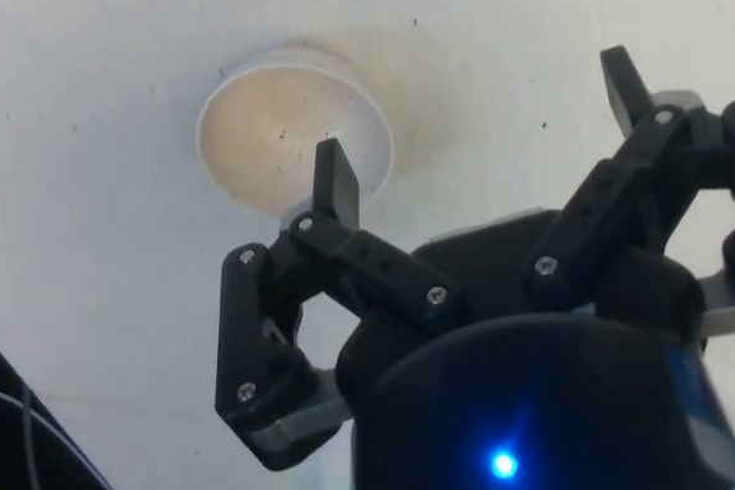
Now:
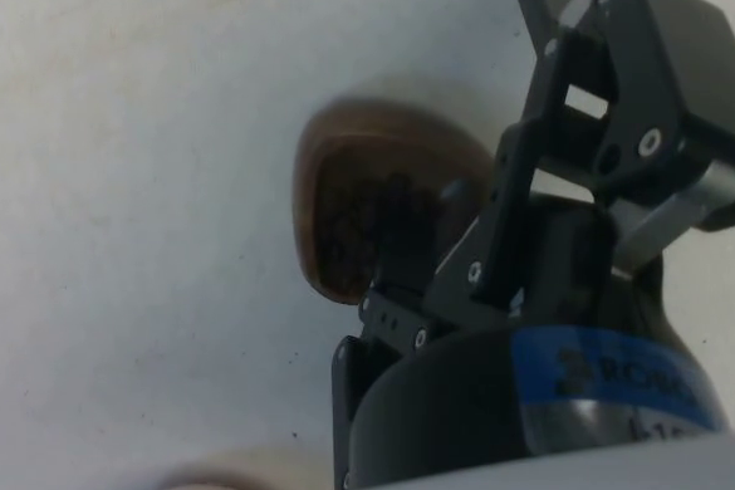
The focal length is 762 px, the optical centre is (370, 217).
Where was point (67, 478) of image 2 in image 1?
[186, 23]
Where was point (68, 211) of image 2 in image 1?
out of view
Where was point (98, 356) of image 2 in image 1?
out of view
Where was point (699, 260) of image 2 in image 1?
out of view
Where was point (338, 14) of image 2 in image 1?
out of view
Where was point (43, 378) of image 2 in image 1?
out of view
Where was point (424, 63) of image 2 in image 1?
out of view
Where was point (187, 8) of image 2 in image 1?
out of view
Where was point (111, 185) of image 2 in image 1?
out of view
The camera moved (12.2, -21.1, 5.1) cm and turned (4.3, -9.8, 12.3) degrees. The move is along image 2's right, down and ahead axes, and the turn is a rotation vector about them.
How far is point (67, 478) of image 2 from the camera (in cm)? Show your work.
Same point in image 1: (186, 23)
Lens distortion: small
Without the rotation = (186, 23) rotated by (-4.3, 9.8, -12.3) degrees = (291, 115)
Disparity in y = 115 - 478 = -363 px
Pixels from centre = 115 - 217 = -102 px
Depth = (focal length · move down - pixels from centre · move ahead) / disparity = (762 · (-21.1) - (-102) · 5.1) / (-363) = (-16078.2 - (-520.2)) / (-363) = -15558 / (-363) = 42.9 cm
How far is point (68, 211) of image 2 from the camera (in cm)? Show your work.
Same point in image 1: out of view, so can't triangulate
Estimated depth ≈ 31.5 cm
